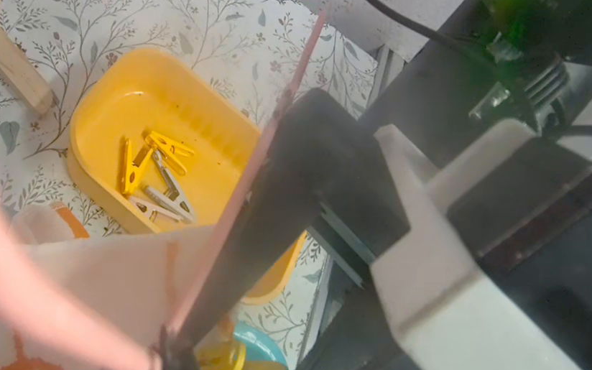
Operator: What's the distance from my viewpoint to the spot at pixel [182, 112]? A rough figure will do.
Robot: 53 cm
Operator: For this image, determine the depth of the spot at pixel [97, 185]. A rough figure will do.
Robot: 42 cm
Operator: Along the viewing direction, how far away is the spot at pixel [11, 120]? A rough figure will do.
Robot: 41 cm
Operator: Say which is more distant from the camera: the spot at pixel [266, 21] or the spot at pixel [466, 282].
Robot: The spot at pixel [266, 21]
